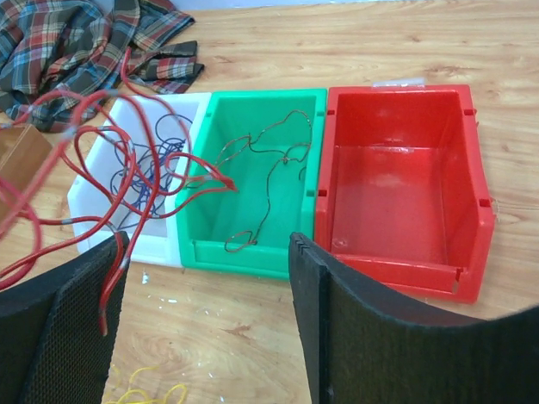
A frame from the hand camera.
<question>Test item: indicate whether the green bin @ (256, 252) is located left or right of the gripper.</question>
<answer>right</answer>
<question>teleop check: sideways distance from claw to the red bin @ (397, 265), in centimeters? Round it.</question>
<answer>14 to the right</answer>
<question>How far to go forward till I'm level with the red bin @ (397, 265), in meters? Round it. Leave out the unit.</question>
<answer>0.06</answer>
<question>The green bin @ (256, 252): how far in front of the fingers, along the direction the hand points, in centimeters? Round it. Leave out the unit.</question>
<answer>9</answer>
